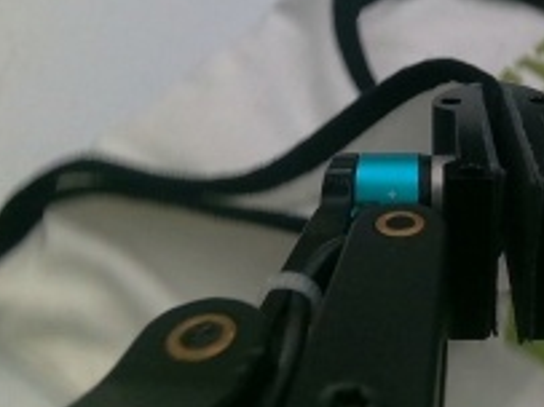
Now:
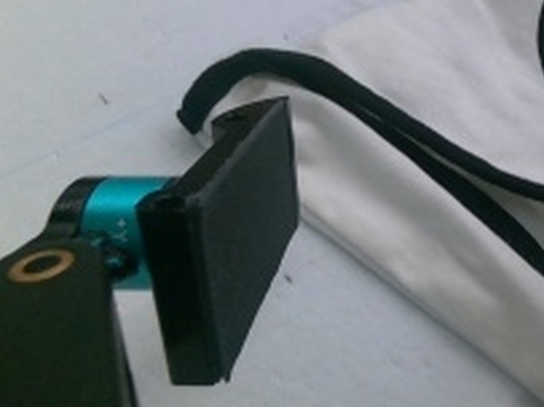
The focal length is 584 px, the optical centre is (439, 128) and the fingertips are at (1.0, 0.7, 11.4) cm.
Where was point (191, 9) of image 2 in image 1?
[1, 128]
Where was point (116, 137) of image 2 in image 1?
out of view
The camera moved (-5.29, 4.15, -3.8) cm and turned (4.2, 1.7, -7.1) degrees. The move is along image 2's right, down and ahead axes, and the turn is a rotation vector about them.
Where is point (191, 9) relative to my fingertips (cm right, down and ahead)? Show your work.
Match in image 1: (1, 128)
Lens distortion: small
Corrected for the turn = (1, 128) rotated by (-4.2, -1.7, 7.1) degrees = (-26, 115)
Shift in x = -26 − 191 = -217 px
Pixels from centre = -26 − 439 = -465 px
Depth = (focal length × move right − pixels from centre × move ahead) ÷ shift = (584 × (-5.29) − (-465) × (-3.8)) ÷ (-217) = (-3089.36 − 1767) ÷ (-217) = -4856.36 ÷ (-217) = 22.4 cm
Right of the camera = (x − centre x) × depth ÷ focal length = (191 − 439) × 22.4 ÷ 584 = -9.5 cm
Down from the camera = (y − centre y) × depth ÷ focal length = (9 − 128) × 22.4 ÷ 584 = -4.6 cm
Offset = (right, down, depth) − fingertips = (-9.5, -4.6, 22.4) − (1.0, 0.7, 11.4) = (-10.5, -5.3, 11.0) cm
Between the fingers? no
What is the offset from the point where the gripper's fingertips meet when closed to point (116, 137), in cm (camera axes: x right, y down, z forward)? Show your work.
Match in image 1: out of view, so can't triangulate
Estimated depth ≈ 17.3 cm
Right of the camera = (x − centre x) × depth ÷ focal length = (116 − 439) × 17.3 ÷ 584 = -9.6 cm
Down from the camera = (y − centre y) × depth ÷ focal length = (137 − 128) × 17.3 ÷ 584 = 0.3 cm
Offset = (right, down, depth) − fingertips = (-9.6, 0.3, 17.3) − (1.0, 0.7, 11.4) = (-10.6, -0.4, 5.9) cm
Between the fingers? no
